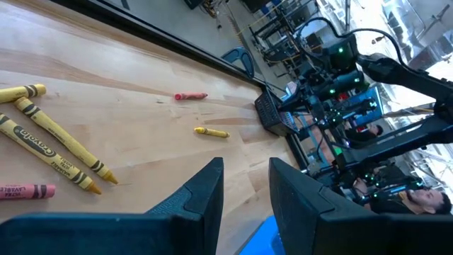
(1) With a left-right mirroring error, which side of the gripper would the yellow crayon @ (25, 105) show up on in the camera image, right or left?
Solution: right
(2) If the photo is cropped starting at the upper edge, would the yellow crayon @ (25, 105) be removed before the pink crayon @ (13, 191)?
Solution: yes
